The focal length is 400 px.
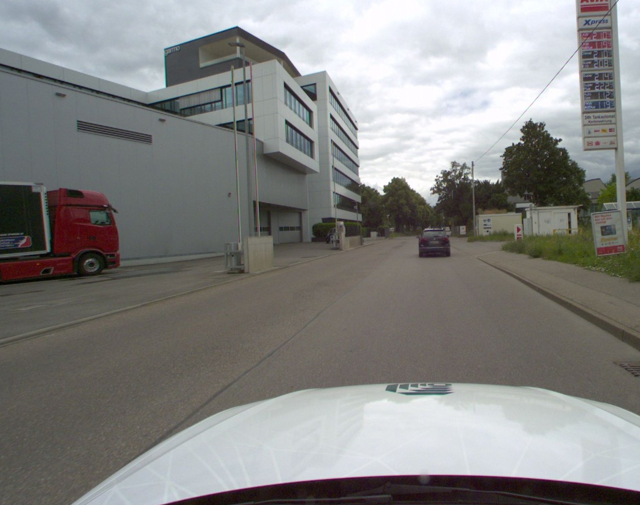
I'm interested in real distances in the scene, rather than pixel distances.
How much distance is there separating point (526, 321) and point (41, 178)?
958 inches

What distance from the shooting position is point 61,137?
24.0 meters

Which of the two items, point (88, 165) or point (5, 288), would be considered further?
point (88, 165)

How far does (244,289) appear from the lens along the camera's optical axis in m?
12.4

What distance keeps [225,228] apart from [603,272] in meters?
27.2

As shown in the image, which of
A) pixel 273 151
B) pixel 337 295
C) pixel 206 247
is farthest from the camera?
pixel 273 151

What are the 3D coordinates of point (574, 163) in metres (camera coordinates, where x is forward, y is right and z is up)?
(44.29, 31.71, 10.92)

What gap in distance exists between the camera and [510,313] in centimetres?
670

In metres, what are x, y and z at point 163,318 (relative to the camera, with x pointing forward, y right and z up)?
(8.67, -2.82, -1.21)

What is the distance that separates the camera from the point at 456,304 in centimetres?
781

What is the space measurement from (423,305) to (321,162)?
4855cm

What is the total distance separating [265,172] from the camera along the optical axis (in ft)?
122

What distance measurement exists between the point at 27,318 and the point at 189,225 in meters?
20.9

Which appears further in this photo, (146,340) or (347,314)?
(347,314)

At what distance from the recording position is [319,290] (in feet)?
37.1

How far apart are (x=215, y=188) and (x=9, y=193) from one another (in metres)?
13.9

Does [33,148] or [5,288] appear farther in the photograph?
[33,148]

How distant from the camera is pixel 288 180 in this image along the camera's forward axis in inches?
1697

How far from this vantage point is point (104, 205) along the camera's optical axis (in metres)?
21.6

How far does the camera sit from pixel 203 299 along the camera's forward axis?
10.9 m

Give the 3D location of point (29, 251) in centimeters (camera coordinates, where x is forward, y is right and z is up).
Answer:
(1932, -1112, 12)

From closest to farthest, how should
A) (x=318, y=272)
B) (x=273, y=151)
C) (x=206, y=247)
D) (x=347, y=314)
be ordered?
(x=347, y=314) → (x=318, y=272) → (x=206, y=247) → (x=273, y=151)

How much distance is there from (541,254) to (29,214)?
2082 cm
